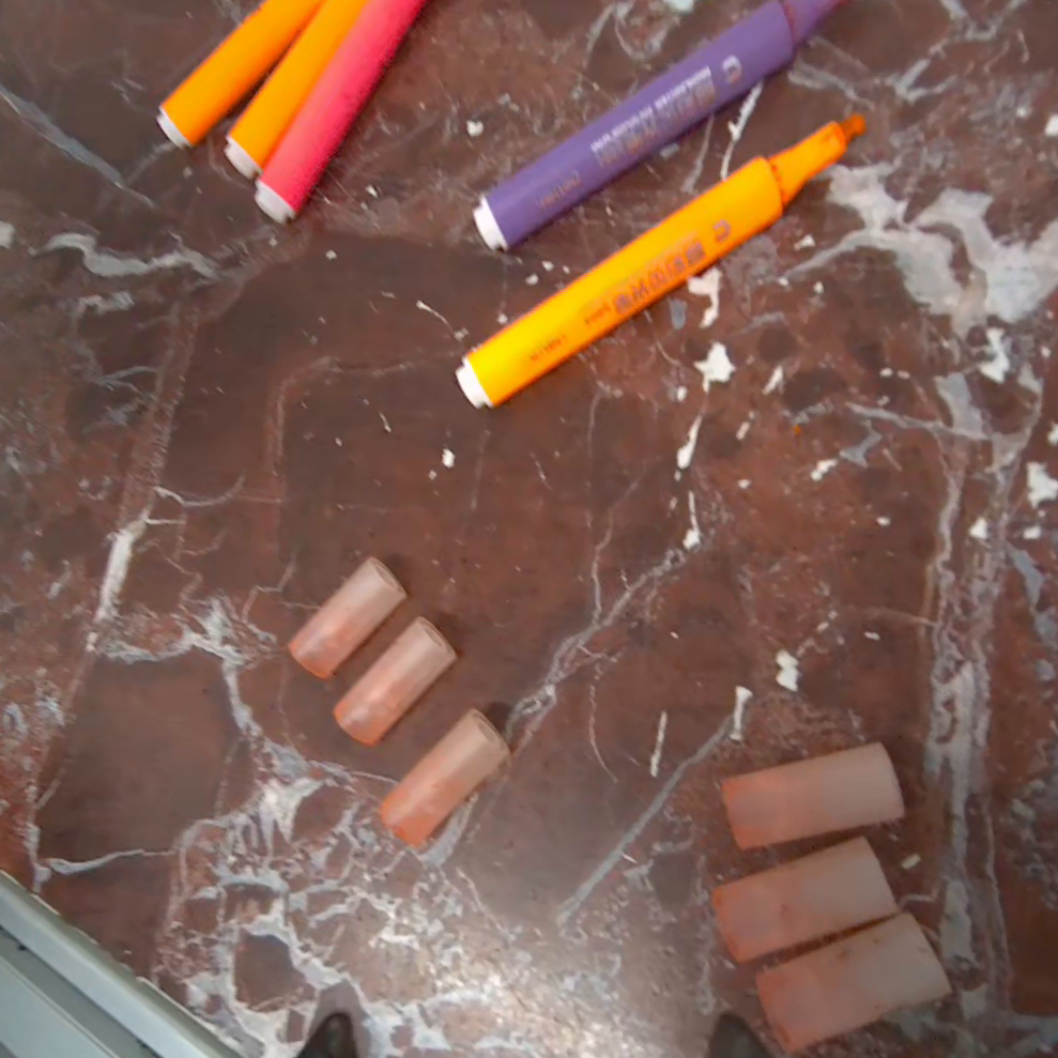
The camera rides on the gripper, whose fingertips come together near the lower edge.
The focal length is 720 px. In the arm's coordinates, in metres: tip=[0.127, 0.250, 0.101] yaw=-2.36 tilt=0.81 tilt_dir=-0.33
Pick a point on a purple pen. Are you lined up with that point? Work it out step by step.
Purple pen: pixel (766, 39)
Where the gripper would land if lowered vertically: (672, 946)
Gap right in the picture ≈ 0.042 m
Gap up in the picture ≈ 0.224 m
Picture right, in the arm's axes = (cos(yaw), sin(yaw)) = (cos(-2.36), sin(-2.36)) = (-0.710, -0.704)
Picture up, in the arm's axes = (-sin(yaw), cos(yaw)) = (0.704, -0.710)
Move = gap right × picture right + gap up × picture up = 0.042 × (-0.710, -0.704) + 0.224 × (0.704, -0.710) = (0.128, -0.189) m
Goal = tip + move = (0.127, 0.250) + (0.128, -0.189) = (0.255, 0.061) m
Distance to move = √(0.128² + (-0.189)²) = 0.228 m
Lined up (within 0.02 m)? 0.228 ≥ 0.02, so no
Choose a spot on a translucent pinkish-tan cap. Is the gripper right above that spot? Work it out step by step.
Translucent pinkish-tan cap: pixel (359, 606)
Where the gripper would land if lowered vertically: (672, 946)
Gap right in the picture ≈ -0.085 m
Gap up in the picture ≈ 0.086 m
Picture right, in the arm's axes = (cos(yaw), sin(yaw)) = (cos(-2.36), sin(-2.36)) = (-0.710, -0.704)
Picture up, in the arm's axes = (-sin(yaw), cos(yaw)) = (0.704, -0.710)
Move = gap right × picture right + gap up × picture up = -0.085 × (-0.710, -0.704) + 0.086 × (0.704, -0.710) = (0.121, -0.001) m
Goal = tip + move = (0.127, 0.250) + (0.121, -0.001) = (0.248, 0.249) m
Distance to move = √(0.121² + (-0.001)²) = 0.121 m
Lined up (within 0.02 m)? 0.121 ≥ 0.02, so no
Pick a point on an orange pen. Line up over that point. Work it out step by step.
Orange pen: pixel (737, 209)
Where the gripper would land if lowered vertically: (672, 946)
Gap right in the picture ≈ 0.030 m
Gap up in the picture ≈ 0.177 m
Picture right, in the arm's axes = (cos(yaw), sin(yaw)) = (cos(-2.36), sin(-2.36)) = (-0.710, -0.704)
Picture up, in the arm's axes = (-sin(yaw), cos(yaw)) = (0.704, -0.710)
Move = gap right × picture right + gap up × picture up = 0.030 × (-0.710, -0.704) + 0.177 × (0.704, -0.710) = (0.103, -0.147) m
Goal = tip + move = (0.127, 0.250) + (0.103, -0.147) = (0.230, 0.103) m
Distance to move = √(0.103² + (-0.147)²) = 0.179 m
Lined up before moving (within 0.02 m)? 0.179 ≥ 0.02, so no
